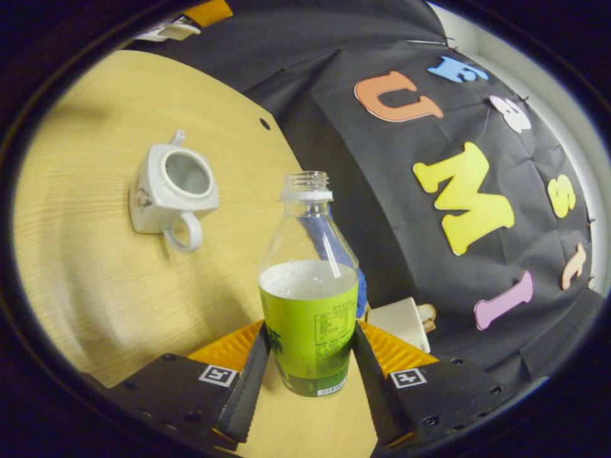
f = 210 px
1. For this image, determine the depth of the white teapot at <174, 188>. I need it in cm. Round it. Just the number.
11
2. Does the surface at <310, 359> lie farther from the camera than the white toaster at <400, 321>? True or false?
false
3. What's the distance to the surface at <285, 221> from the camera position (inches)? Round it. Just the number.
4
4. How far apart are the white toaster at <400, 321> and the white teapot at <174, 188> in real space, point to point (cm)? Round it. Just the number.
55
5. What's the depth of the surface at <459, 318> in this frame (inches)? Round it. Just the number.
20
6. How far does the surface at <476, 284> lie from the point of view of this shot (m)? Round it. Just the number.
0.51
